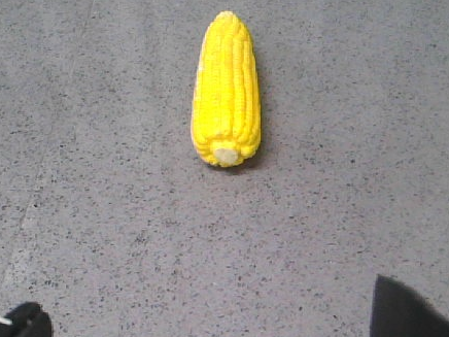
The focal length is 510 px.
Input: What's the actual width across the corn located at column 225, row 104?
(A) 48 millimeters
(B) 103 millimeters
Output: A
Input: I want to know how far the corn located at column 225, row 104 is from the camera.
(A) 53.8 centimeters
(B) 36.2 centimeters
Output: B
